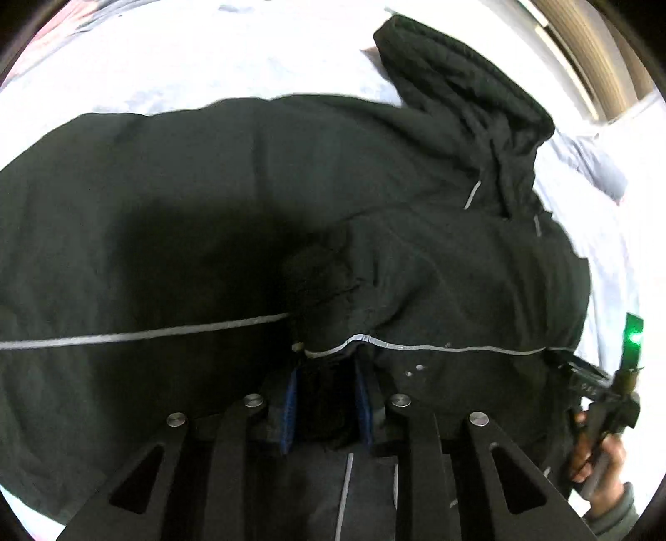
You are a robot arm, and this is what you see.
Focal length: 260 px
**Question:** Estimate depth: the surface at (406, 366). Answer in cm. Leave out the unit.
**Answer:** 13.8

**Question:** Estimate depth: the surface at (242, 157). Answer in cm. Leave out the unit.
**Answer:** 13.3

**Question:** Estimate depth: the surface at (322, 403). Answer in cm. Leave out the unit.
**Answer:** 10.9

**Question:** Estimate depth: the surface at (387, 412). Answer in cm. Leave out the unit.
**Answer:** 7.6

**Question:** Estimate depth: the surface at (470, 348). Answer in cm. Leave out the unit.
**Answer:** 15.5

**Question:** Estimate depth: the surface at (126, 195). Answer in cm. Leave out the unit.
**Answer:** 10.7

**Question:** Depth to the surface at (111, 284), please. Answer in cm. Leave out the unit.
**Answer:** 9.8

